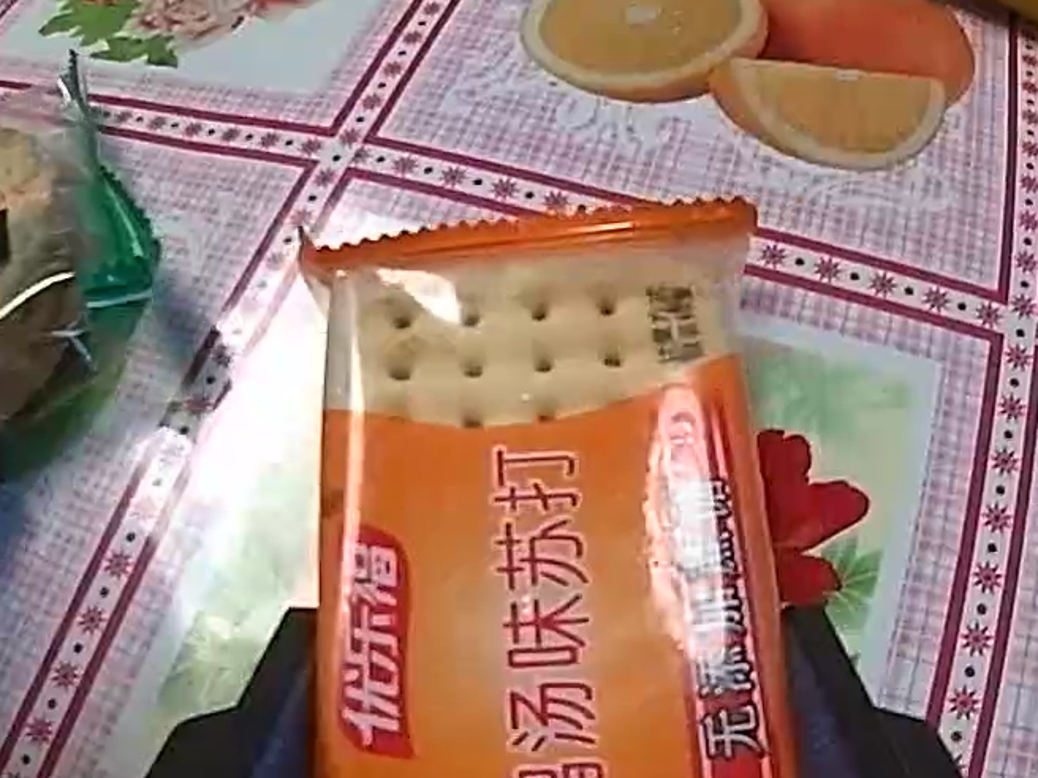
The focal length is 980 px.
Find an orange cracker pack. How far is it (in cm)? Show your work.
Position in the image: (543, 614)
Endpoints: (312, 693), (784, 642)
Size in the image = sqrt((784 - 312)^2 + (693 - 642)^2) = 475 px
Real size: about 5.2 cm
Distance = focal length * real size / size in the image = 980 * 5.2 / 475 = 10.7 cm
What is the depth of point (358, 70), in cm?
17.4
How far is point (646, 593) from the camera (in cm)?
10.5
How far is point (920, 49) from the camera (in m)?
0.17
